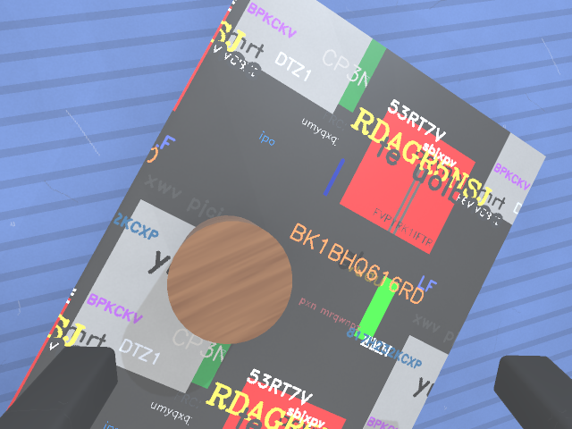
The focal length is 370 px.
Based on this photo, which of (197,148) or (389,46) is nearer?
(197,148)

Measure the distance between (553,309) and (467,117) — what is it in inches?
4.14

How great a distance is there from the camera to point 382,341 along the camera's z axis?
14.0cm

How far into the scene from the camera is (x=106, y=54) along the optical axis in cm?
13.3

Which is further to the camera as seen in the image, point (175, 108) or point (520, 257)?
point (520, 257)

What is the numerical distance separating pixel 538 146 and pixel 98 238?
19.1 cm

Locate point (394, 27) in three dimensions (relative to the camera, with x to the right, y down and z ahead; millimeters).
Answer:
(45, -77, 154)

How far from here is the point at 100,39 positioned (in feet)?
0.435

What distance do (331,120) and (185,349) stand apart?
0.094 m

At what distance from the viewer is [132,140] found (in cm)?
13.6

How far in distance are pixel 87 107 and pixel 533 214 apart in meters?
0.192

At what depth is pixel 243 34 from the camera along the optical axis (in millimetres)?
125

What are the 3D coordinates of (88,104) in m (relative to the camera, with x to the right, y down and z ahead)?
(-0.070, -0.039, 0.133)

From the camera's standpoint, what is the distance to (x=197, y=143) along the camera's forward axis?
12.4 cm

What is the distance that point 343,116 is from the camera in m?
0.133

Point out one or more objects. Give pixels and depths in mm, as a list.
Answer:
- book (345, 212): 135 mm
- cylinder (229, 281): 98 mm

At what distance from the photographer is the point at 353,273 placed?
137 mm

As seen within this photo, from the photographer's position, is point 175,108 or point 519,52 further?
point 519,52
